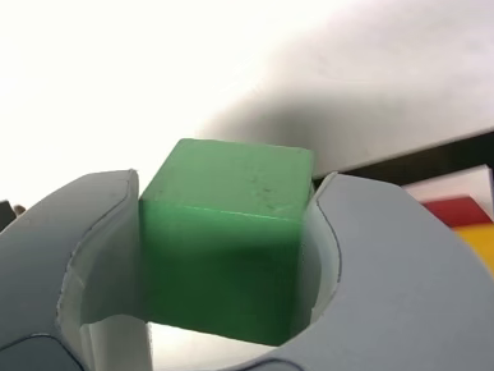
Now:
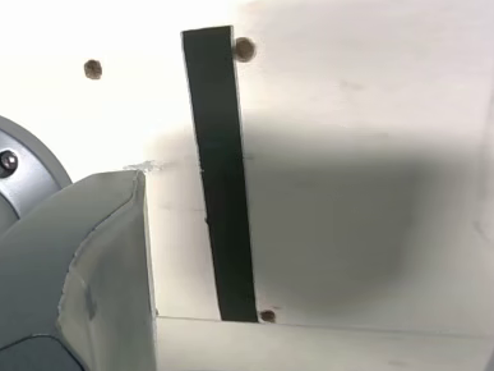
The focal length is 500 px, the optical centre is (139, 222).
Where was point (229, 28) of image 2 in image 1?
[7, 202]
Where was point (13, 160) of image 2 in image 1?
out of view
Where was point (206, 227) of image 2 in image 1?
hidden
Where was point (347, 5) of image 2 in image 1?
[64, 177]
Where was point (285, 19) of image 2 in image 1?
[35, 191]
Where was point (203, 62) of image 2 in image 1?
[1, 222]
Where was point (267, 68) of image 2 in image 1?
hidden
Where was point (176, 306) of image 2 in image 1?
out of view
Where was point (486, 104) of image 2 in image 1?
hidden
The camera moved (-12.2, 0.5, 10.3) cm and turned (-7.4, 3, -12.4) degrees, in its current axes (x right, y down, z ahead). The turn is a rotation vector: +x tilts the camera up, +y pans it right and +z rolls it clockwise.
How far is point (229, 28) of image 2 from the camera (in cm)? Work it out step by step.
Match in image 1: (7, 202)
Lens distortion: small
With the camera's turn undone = (7, 202) rotated by (7.4, -3, 12.4) degrees = (-9, 104)
Shift in x = -9 - 229 = -238 px
Pixels from centre = -9 - 139 = -148 px
Depth = (focal length * move right - pixels from centre * move ahead) / shift = (500 * (-12.2) - (-148) * 10.3) / (-238) = (-6100 - (-1524.4)) / (-238) = -4575.6 / (-238) = 19.2 cm
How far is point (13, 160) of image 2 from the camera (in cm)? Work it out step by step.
Match in image 1: out of view, so can't triangulate
Depth by eye ≈ 23.7 cm
